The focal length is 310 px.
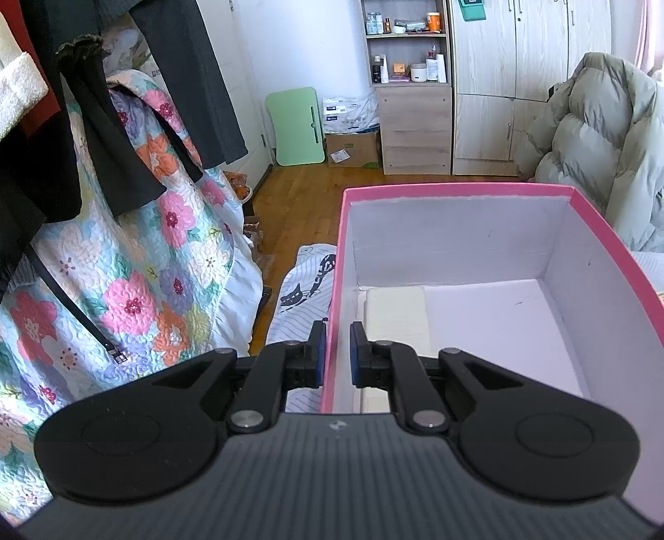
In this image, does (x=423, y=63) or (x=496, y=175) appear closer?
(x=423, y=63)

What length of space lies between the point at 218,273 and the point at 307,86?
1.587m

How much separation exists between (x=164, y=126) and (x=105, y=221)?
0.376 m

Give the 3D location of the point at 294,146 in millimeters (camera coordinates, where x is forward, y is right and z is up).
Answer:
(2243, -294, 830)

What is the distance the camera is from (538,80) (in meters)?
1.308

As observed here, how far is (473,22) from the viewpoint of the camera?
1.193 meters

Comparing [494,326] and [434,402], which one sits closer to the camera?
[434,402]

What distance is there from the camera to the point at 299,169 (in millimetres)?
2233

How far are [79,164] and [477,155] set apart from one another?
77.82 inches

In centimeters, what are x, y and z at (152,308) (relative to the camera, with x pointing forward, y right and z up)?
(65.6, -44.2, -12.7)

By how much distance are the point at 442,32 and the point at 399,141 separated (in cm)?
76.2

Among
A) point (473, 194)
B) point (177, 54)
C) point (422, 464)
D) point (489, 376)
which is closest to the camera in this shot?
point (422, 464)

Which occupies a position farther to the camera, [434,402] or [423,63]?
[423,63]

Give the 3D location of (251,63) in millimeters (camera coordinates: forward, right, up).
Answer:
(1848, -584, 1371)

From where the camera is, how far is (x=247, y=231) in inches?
55.29

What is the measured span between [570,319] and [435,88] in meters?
1.705

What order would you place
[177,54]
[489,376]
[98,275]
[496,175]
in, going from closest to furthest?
[489,376] < [98,275] < [177,54] < [496,175]

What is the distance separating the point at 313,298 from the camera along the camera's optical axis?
29.8cm

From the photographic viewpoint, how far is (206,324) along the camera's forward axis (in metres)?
0.924

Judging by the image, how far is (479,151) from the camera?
1716mm

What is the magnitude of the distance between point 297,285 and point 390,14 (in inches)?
75.89

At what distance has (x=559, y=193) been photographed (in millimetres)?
205

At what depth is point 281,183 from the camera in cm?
210.2
